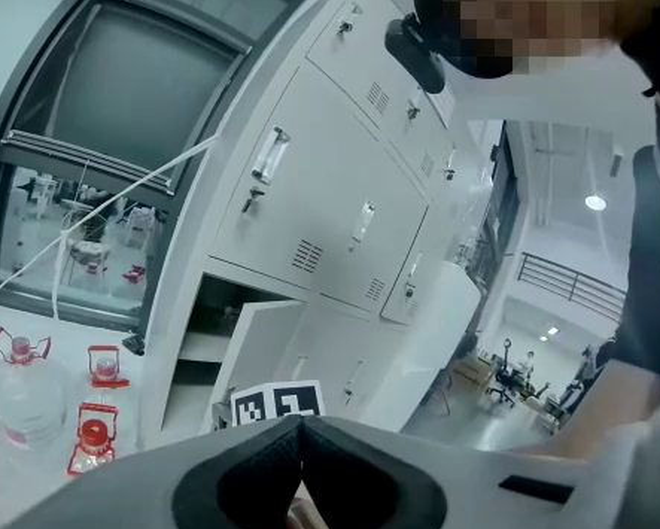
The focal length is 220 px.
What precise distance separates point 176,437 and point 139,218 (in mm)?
1197

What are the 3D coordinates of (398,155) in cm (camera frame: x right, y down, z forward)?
(19.7, -31.0, 62.2)

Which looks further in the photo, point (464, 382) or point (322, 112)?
point (464, 382)

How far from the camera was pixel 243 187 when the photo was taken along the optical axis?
384mm

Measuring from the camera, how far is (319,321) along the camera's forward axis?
587 millimetres

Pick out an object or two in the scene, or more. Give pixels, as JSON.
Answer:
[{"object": "ceiling light", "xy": [593, 201]}]

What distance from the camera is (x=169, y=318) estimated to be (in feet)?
1.187

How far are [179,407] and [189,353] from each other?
21.4 centimetres

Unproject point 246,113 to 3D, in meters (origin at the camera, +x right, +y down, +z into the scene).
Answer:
(-0.157, -0.312, 0.405)

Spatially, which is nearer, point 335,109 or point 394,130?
point 335,109

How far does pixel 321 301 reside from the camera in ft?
1.883

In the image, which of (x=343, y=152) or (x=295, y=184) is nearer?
(x=295, y=184)

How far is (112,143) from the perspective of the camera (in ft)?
2.280

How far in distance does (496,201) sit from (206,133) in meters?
4.593

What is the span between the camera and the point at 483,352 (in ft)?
15.089

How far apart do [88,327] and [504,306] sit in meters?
6.431

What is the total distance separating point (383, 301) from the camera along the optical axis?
2.467 feet

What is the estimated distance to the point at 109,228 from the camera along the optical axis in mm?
954
